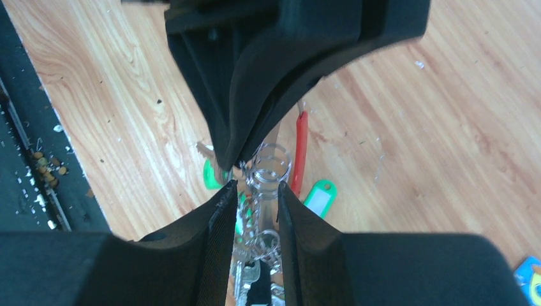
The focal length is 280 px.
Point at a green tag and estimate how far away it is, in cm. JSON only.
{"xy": [321, 196], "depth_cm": 25.7}
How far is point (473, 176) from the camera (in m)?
0.282
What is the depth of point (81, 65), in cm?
26.1
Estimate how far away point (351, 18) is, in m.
0.063
